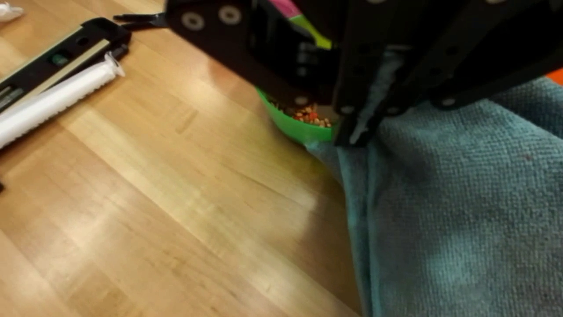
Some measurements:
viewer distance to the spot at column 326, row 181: 22.3 cm
